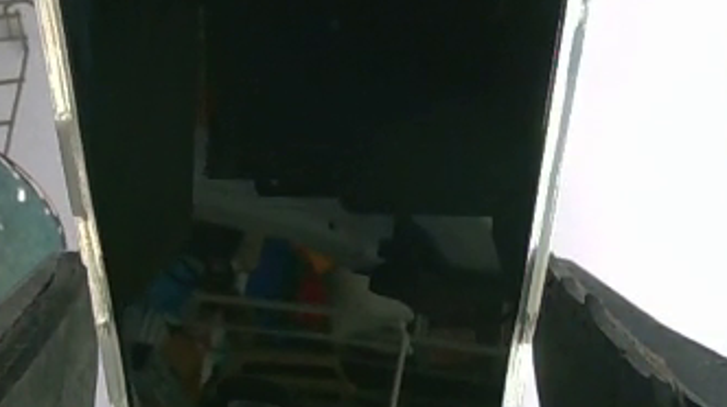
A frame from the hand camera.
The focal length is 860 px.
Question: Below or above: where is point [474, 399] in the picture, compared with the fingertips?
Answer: below

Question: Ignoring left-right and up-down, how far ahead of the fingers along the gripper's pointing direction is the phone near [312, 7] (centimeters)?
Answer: 1.6

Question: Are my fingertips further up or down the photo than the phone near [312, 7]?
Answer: down

